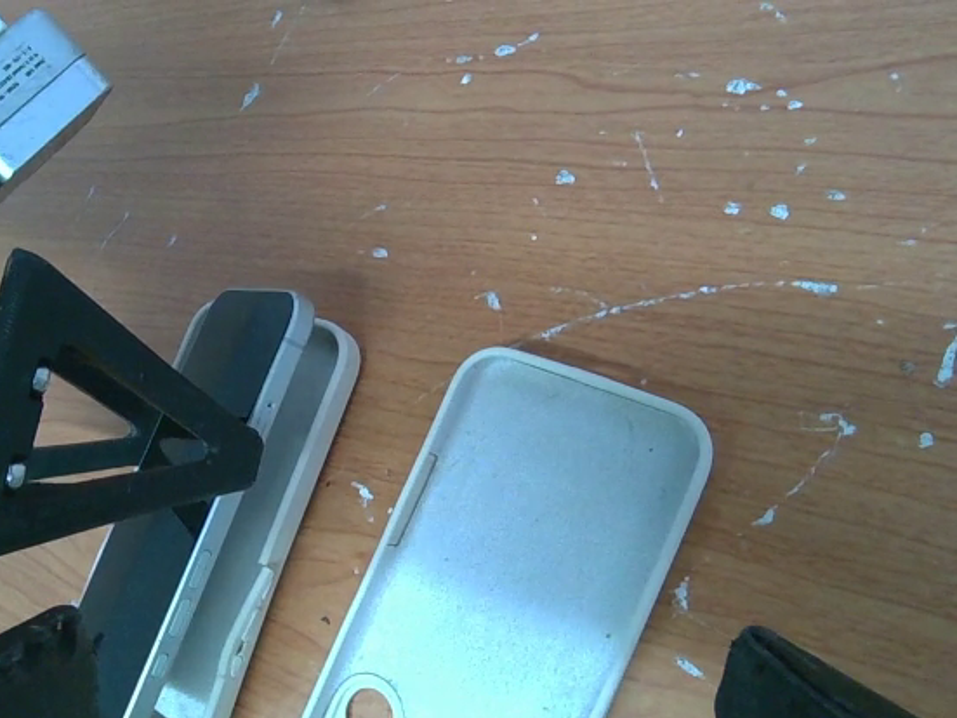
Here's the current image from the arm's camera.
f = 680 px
To push the phone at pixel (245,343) away from the gripper, which side of it should your hand go on, left or right, as seen from the camera? Answer in JSON.
=> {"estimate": "right"}
In the camera's view, which way, right or left, should the phone be pushed to move it toward the gripper? Answer in JSON.
=> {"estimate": "right"}
